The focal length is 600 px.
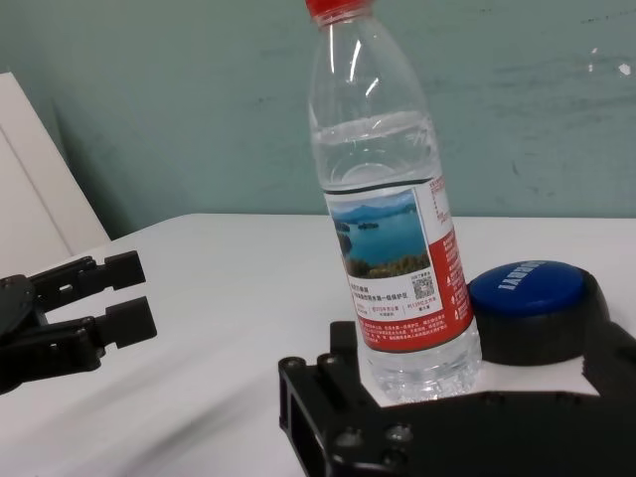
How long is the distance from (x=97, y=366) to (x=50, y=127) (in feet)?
3.976

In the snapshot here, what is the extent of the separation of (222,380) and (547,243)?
11.35 inches

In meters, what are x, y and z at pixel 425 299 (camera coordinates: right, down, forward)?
(0.050, 0.026, 0.302)

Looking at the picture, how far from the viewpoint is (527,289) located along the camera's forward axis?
34.8cm

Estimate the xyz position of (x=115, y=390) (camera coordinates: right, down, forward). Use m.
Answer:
(-0.158, 0.107, 0.456)

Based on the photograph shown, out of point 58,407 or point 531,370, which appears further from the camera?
point 58,407

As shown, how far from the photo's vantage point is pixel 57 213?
1212 mm

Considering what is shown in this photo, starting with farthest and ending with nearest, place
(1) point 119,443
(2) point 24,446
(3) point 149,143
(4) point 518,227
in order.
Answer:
(3) point 149,143 → (4) point 518,227 → (2) point 24,446 → (1) point 119,443

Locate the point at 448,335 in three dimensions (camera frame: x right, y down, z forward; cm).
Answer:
(6.3, 4.6, 31.1)

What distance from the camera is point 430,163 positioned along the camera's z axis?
0.297m

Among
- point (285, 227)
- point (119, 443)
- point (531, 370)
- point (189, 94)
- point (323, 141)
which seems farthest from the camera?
point (189, 94)

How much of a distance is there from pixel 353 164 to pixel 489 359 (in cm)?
14.9

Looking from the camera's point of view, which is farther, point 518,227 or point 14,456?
point 518,227

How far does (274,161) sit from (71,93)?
0.582 meters

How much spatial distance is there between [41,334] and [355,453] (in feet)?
0.676

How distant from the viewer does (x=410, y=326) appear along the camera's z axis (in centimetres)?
30.6

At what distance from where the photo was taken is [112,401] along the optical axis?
0.438 meters

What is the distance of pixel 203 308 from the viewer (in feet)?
1.880

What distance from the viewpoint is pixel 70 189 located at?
4.051 feet

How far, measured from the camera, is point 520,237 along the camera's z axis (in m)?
0.539

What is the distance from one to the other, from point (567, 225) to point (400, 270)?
0.978 ft

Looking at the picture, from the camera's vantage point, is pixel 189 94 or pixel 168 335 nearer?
pixel 168 335

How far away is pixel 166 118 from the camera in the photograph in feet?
3.190
